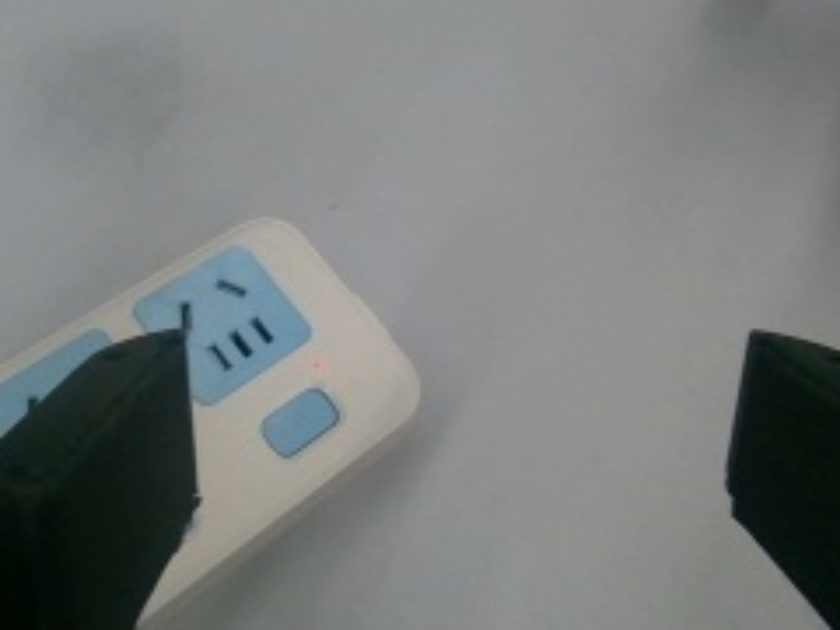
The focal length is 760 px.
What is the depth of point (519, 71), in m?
0.28
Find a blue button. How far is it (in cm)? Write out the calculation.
Pixel: (306, 418)
Opposite edges: (272, 441), (330, 402)
Size in pixels = √((330 − 272)² + (441 − 402)²) = 70 px
Physical size ≈ 1.7 cm
Depth = focal length × physical size ÷ size in pixels = 760 × 1.7 ÷ 70 = 18.5 cm
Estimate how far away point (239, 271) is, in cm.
20.1
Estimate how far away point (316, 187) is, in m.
0.25
